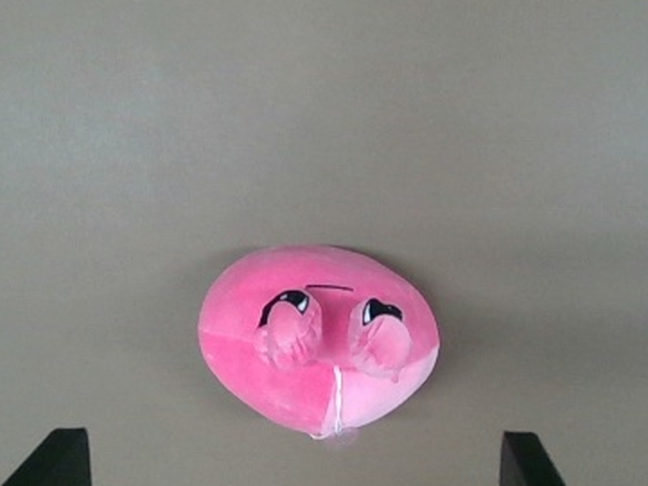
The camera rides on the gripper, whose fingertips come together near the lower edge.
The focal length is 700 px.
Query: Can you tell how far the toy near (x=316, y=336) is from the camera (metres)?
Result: about 0.490 m
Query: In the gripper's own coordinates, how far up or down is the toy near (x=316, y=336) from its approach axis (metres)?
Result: 0.055 m down
